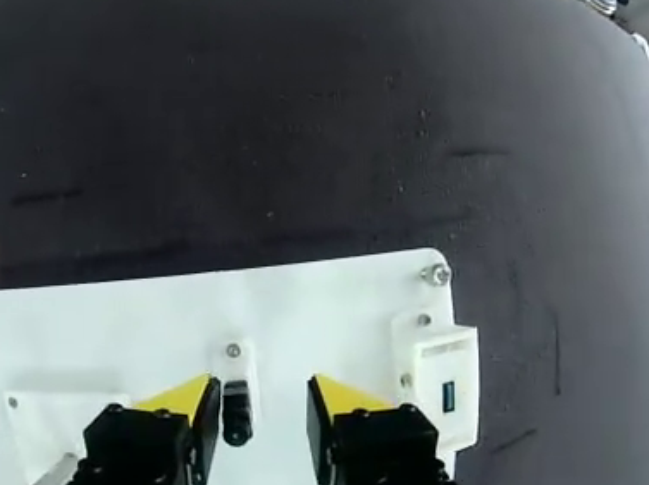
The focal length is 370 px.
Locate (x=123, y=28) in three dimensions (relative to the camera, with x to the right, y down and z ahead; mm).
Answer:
(-99, -112, 142)

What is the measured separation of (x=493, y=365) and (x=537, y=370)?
0.119 ft

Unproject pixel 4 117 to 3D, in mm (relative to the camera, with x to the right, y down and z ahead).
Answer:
(-158, -66, 122)

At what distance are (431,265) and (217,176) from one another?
95mm

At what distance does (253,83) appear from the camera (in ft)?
0.502

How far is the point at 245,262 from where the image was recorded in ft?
0.465

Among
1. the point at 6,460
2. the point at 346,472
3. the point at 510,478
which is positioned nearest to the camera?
the point at 346,472

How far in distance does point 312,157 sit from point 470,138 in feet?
0.285

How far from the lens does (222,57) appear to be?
5.96 inches

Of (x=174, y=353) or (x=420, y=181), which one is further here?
(x=420, y=181)

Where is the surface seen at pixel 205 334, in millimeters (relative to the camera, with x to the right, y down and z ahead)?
(-43, 34, 127)

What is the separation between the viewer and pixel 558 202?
18.6 cm

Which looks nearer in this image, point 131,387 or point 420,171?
point 131,387

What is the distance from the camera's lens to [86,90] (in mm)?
135

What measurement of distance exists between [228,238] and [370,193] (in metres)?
0.064

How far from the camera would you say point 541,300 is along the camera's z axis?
173 millimetres

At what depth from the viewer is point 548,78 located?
202 mm

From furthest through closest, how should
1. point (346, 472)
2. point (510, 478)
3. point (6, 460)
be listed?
point (510, 478), point (6, 460), point (346, 472)

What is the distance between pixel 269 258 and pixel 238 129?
0.188 feet

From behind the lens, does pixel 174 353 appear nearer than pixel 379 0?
Yes

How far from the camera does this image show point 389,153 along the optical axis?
0.162 m

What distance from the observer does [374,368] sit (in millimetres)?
139

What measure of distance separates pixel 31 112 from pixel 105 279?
0.314ft
